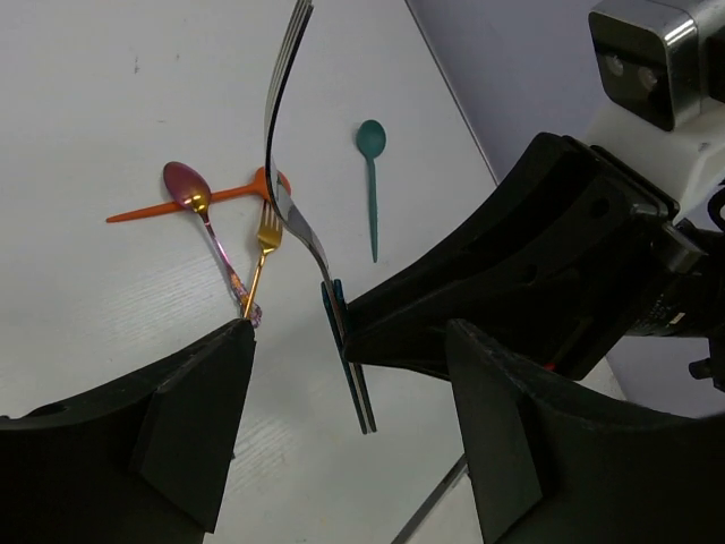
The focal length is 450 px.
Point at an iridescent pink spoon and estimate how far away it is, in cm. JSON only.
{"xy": [187, 185], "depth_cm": 37.8}
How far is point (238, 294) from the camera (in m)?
0.39
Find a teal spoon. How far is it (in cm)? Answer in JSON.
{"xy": [370, 183], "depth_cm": 52.9}
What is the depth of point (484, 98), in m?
0.72
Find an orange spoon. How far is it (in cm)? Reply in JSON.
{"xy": [171, 209], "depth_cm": 37.5}
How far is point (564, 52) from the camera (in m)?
0.62
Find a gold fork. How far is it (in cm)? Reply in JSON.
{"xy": [263, 255], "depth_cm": 41.0}
